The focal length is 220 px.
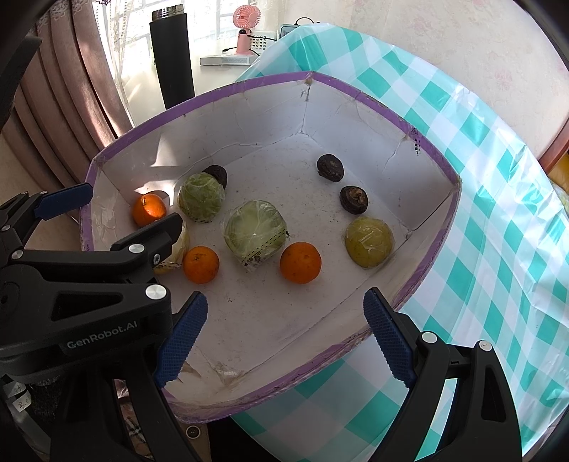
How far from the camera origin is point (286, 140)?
32.9 cm

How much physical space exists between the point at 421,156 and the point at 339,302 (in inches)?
7.56

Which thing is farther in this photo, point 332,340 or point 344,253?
point 344,253

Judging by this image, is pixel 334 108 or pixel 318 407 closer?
pixel 318 407

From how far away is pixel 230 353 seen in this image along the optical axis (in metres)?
0.192

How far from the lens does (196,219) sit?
0.792 ft

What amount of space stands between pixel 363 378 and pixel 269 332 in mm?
115

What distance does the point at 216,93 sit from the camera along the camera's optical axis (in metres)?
0.206

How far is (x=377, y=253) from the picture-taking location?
0.228 m

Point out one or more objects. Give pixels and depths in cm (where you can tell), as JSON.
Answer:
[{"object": "teal checked tablecloth", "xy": [498, 231]}, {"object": "yellow-green wrapped fruit", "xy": [369, 242], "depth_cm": 22.8}]

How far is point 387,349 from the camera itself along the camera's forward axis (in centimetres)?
7.8

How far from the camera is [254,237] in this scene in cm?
21.1

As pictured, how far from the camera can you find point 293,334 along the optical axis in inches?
8.11

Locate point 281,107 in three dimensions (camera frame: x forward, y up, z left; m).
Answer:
(0.274, 0.182, 0.007)

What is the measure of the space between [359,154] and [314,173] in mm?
71

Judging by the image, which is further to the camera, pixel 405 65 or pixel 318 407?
pixel 405 65

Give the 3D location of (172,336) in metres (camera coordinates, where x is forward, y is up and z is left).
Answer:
(0.069, -0.038, 0.043)

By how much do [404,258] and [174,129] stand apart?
10.99 inches
